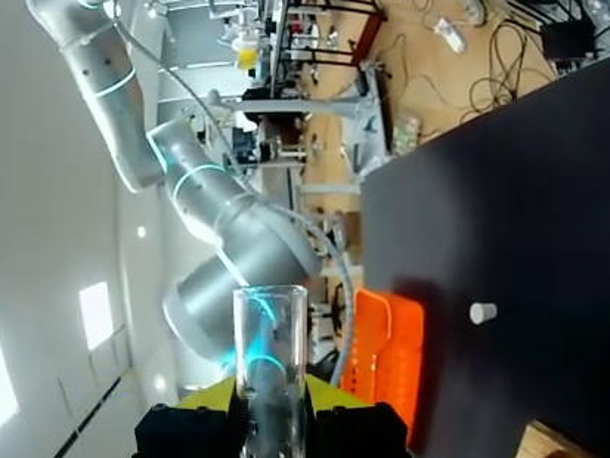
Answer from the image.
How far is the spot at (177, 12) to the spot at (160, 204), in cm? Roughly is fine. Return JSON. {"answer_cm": 403}
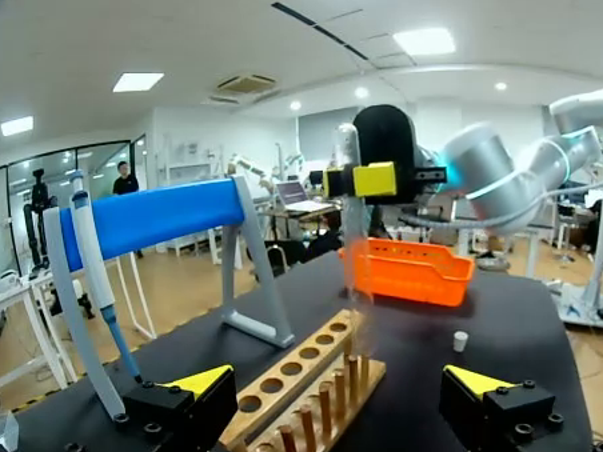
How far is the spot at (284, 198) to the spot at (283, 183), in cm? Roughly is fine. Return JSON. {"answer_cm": 15}
